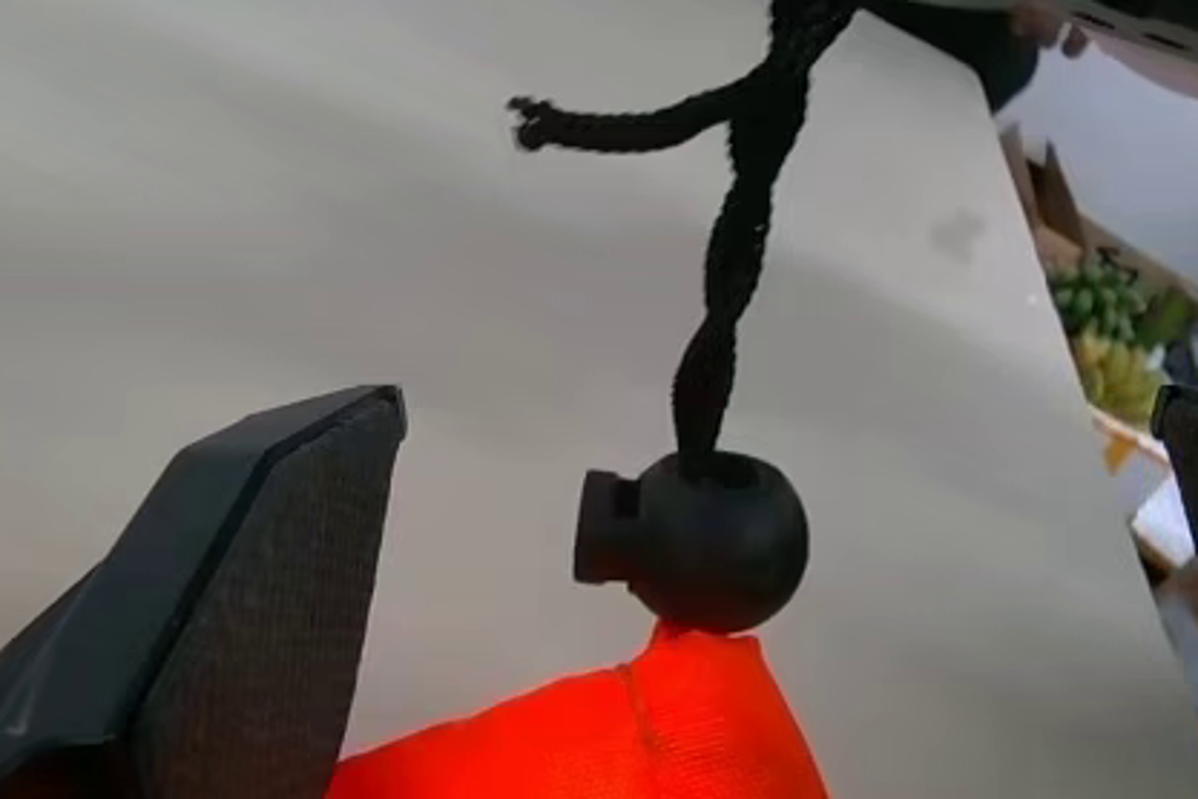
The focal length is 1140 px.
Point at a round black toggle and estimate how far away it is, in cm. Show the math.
Position in the image: (693, 538)
Endpoints: (576, 541), (808, 541)
Apparent size = 808 − 576 = 232 px
Real size ≈ 2.6 cm
Distance from the camera = focal length × real size ÷ apparent size = 1140 × 2.6 ÷ 232 = 12.8 cm
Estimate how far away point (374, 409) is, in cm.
9.9
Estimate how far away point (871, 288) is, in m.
0.382
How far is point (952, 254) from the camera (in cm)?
44.5
